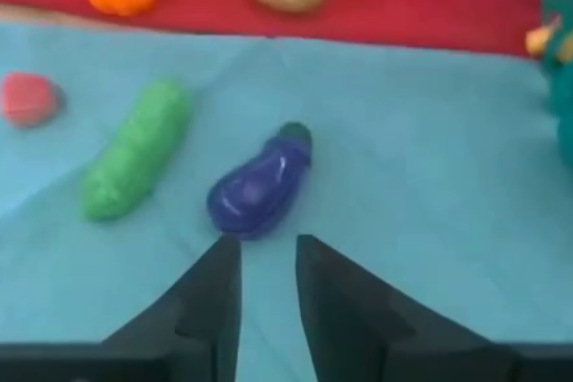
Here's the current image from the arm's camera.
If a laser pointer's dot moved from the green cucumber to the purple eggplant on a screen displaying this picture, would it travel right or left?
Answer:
right
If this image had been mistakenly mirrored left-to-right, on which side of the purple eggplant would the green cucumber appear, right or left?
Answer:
right
